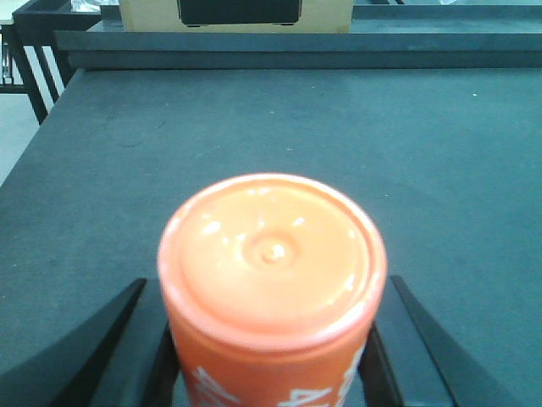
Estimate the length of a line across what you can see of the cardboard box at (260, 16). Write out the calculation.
Real size ≈ 46.0 cm
Opposite edges: (122, 16), (351, 16)
Apparent size = 351 - 122 = 229 px
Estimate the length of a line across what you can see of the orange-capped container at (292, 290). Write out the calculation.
Real size ≈ 4.5 cm
Opposite edges: (163, 290), (382, 290)
Apparent size = 382 - 163 = 219 px
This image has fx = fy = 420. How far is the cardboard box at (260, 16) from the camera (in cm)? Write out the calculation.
Depth = focal length * real size / apparent size = 420 * 46.0 / 229 = 84.4 cm
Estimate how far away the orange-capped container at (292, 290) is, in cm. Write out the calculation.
Depth = focal length * real size / apparent size = 420 * 4.5 / 219 = 8.6 cm
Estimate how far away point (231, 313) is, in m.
0.08
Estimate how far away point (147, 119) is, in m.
0.74
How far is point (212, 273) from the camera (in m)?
0.09
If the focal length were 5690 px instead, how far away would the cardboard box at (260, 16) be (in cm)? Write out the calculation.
Depth = focal length * real size / apparent size = 5690 * 46.0 / 229 = 1143.0 cm
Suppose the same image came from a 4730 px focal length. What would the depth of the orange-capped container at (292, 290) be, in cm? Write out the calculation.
Depth = focal length * real size / apparent size = 4730 * 4.5 / 219 = 97.2 cm
